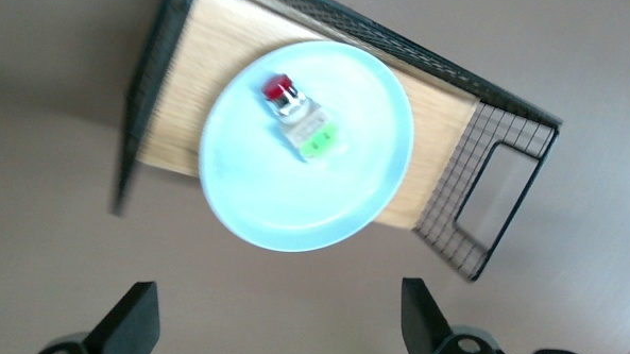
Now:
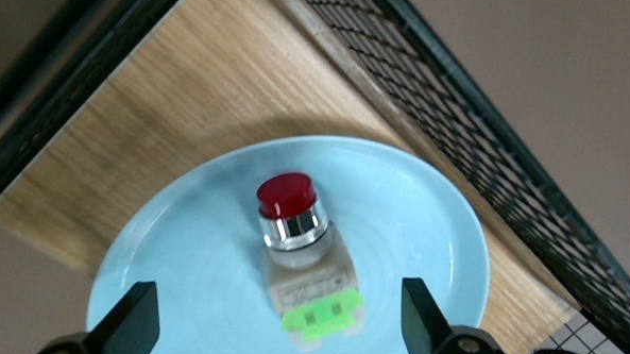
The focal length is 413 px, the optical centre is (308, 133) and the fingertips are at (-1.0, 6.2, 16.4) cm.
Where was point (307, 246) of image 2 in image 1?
[298, 109]
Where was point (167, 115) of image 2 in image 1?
[200, 70]
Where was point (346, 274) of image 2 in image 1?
[324, 115]
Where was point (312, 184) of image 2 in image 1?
[287, 75]
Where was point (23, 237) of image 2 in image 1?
[154, 164]
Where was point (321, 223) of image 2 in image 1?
[299, 94]
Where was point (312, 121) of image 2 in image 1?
[274, 45]
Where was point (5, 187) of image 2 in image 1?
[139, 139]
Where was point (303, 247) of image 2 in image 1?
[295, 109]
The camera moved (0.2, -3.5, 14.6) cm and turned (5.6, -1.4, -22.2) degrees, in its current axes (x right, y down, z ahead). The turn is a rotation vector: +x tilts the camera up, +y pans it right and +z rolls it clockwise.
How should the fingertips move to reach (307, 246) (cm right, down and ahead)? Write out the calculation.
Match in image 1: (298, 109)
Lens distortion: small
With the camera's turn undone = (298, 109) rotated by (-5.6, 1.4, 22.2) degrees = (310, 148)
Parallax in y = 148 − 246 = -98 px
Pixels from centre = 148 − 133 = 15 px
Depth = (focal length × move down − pixels from centre × move ahead) / parallax = (413 × (-3.5) − 15 × 14.6) / (-98) = (-1445.5 − 219) / (-98) = -1664.5 / (-98) = 17.0 cm
Right of the camera = (x − centre x) × depth / focal length = (307 − 308) × 17.0 / 413 = 0.0 cm
Down from the camera = (y − centre y) × depth / focal length = (246 − 133) × 17.0 / 413 = 4.7 cm
Offset = (right, down, depth) − fingertips = (0.0, 4.7, 17.0) − (-1.0, 6.2, 16.4) = (1.0, -1.5, 0.6) cm
Between the fingers? maybe
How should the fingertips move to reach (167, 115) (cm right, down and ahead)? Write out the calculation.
Match in image 1: (200, 70)
Lens distortion: small
With the camera's turn undone = (200, 70) rotated by (-5.6, 1.4, 22.2) degrees = (235, 77)
Parallax in x = 235 − 167 = 68 px
Pixels from centre = 235 − 308 = -73 px
Depth = (focal length × move right − pixels from centre × move ahead) / parallax = (413 × 0.2 − (-73) × 14.6) / 68 = (82.6 − (-1065.8)) / 68 = 1148.4 / 68 = 16.9 cm
Right of the camera = (x − centre x) × depth / focal length = (167 − 308) × 16.9 / 413 = -5.8 cm
Down from the camera = (y − centre y) × depth / focal length = (115 − 133) × 16.9 / 413 = -0.7 cm
Offset = (right, down, depth) − fingertips = (-5.8, -0.7, 16.9) − (-1.0, 6.2, 16.4) = (-4.8, -6.9, 0.5) cm
Between the fingers? no
